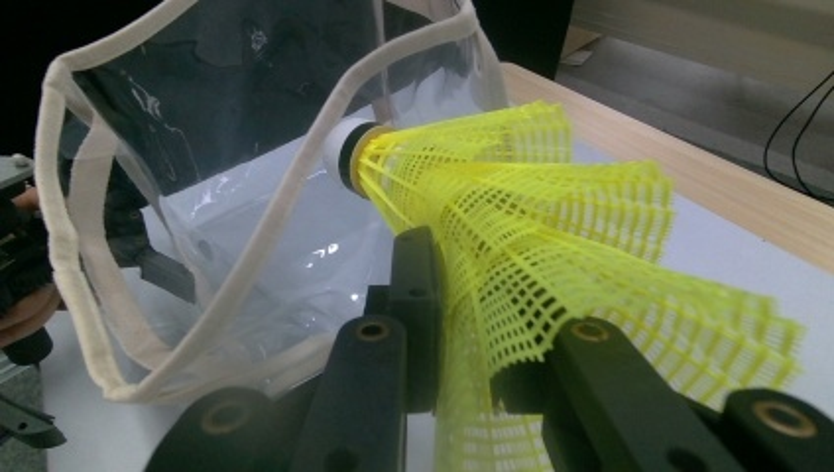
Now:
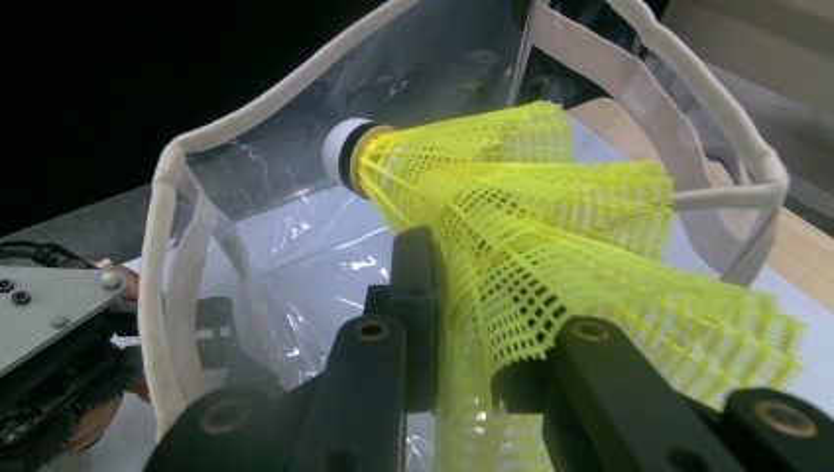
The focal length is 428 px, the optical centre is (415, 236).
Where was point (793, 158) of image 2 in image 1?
[722, 119]
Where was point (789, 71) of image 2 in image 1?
[699, 40]
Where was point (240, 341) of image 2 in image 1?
[152, 244]
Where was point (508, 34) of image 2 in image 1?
out of view
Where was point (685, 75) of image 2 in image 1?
out of view
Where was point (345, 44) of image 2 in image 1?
out of view
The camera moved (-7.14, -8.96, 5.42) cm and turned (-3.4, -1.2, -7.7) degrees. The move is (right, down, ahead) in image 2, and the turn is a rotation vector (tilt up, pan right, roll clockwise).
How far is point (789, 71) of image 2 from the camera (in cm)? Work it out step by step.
Match in image 1: (699, 40)
Lens distortion: small
Corrected for the turn = (699, 40) rotated by (3.4, 1.2, 7.7) degrees = (747, 48)
Disparity in x = 747 - 789 = -42 px
Pixels from centre = 747 - 415 = 332 px
Depth = (focal length * move right - pixels from centre * move ahead) / disparity = (428 * (-7.14) - 332 * 5.42) / (-42) = (-3055.92 - 1799.44) / (-42) = -4855.36 / (-42) = 115.6 cm
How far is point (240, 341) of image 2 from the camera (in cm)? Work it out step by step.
Match in image 1: (152, 244)
Lens distortion: small
Corrected for the turn = (152, 244) rotated by (3.4, 1.2, 7.7) degrees = (166, 184)
Disparity in y = 184 - 341 = -157 px
Pixels from centre = 184 - 236 = -52 px
Depth = (focal length * move down - pixels from centre * move ahead) / disparity = (428 * (-8.96) - (-52) * 5.42) / (-157) = (-3834.88 - (-281.84)) / (-157) = -3553.04 / (-157) = 22.6 cm
